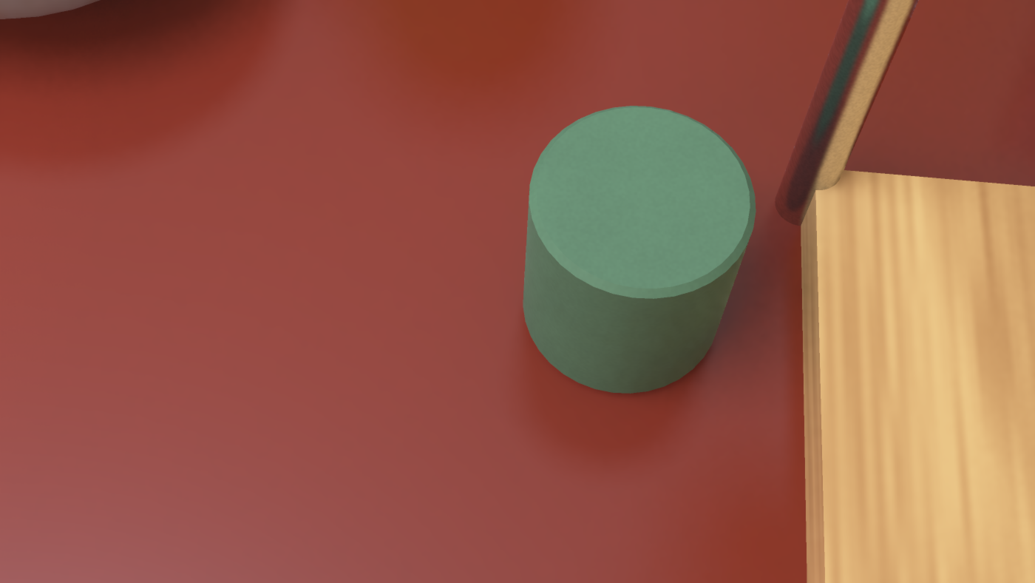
- please estimate depth for the surface at (843, 174)
Use cm. Number only.
= 25.5
- I want to know how far the cylinder at (633, 246) is from the camera. Use cm. Number only.
= 21.5
- Let me know whether the surface at (568, 292) is farther from the camera than 30 cm. Reply YES or NO.
= NO.
- If you measured straight from the surface at (705, 346) to the cylinder at (633, 246) with a ruler, what would you get, in cm? Number only.
= 3.7
- Is the surface at (883, 225) farther from the camera than the surface at (691, 232), or is it the other way around?
= surface at (883, 225)
- Measure how far the surface at (654, 160) and the surface at (883, 225) are from each other. Use cm. Number only.
= 5.5
- Please report the distance between the lens and the surface at (654, 160). Use cm. Number only.
= 22.3
